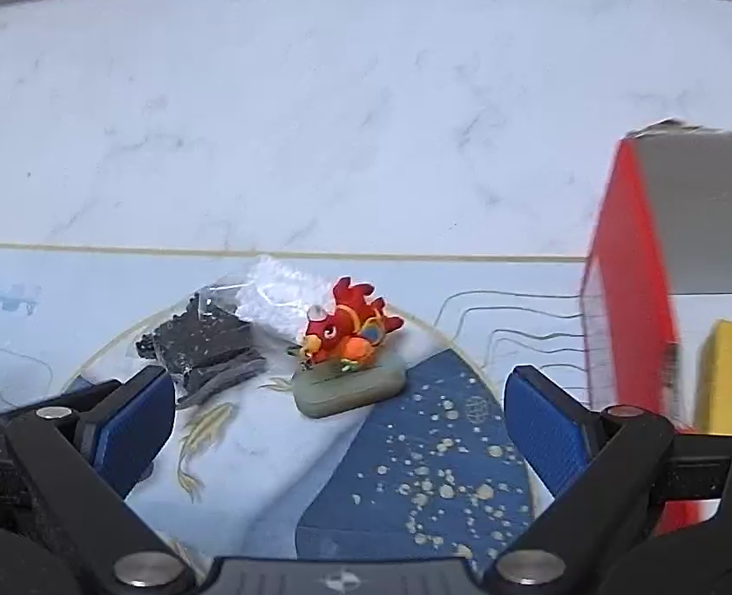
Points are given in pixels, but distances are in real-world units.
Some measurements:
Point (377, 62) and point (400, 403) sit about 256 mm from each other.
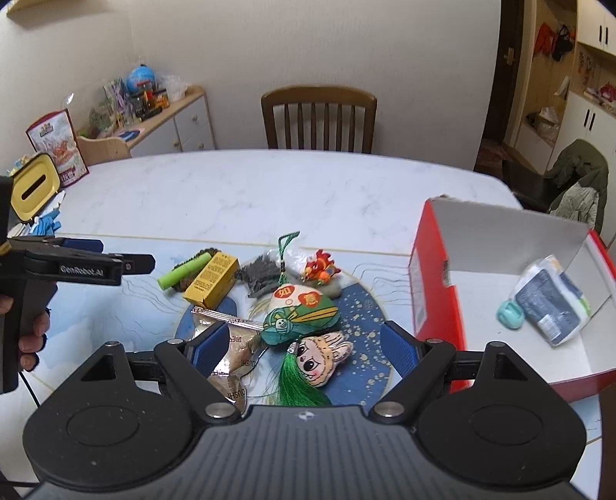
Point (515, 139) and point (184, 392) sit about 3287 mm from each other.
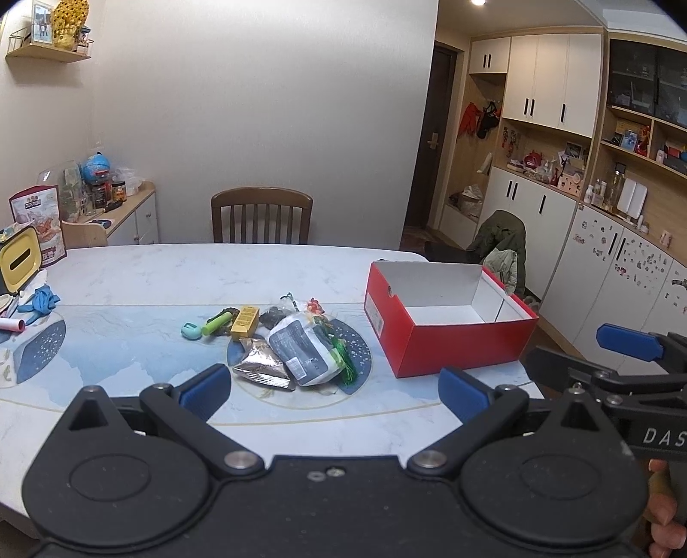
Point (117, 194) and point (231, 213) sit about 547 mm from each other.
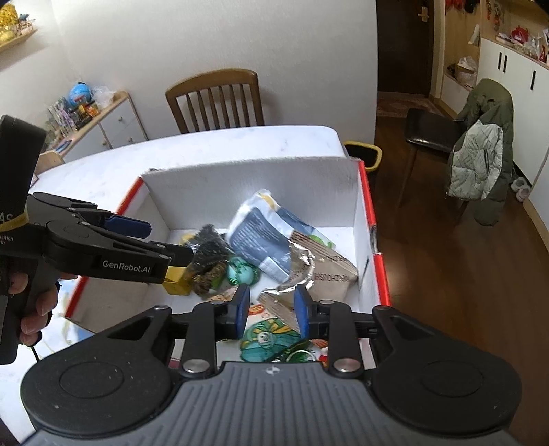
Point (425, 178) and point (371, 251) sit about 1604 mm from each other.
